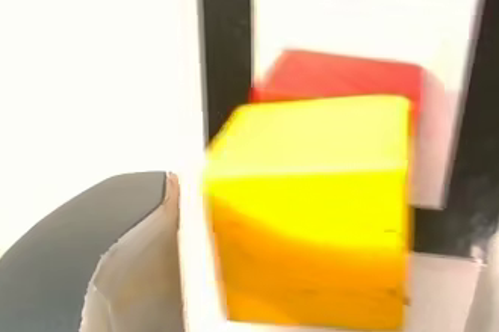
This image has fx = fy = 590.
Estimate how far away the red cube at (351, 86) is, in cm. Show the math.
Physical span ≈ 4.5 cm
Edge pixels: (269, 69), (423, 101)
Span in the image = √((423 - 269)² + (101 - 69)²) = 157 px
Distance = focal length × physical span / span in the image = 590 × 4.5 / 157 = 16.9 cm
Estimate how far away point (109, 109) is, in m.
0.213
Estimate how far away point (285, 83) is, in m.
0.167
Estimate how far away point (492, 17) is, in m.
0.158
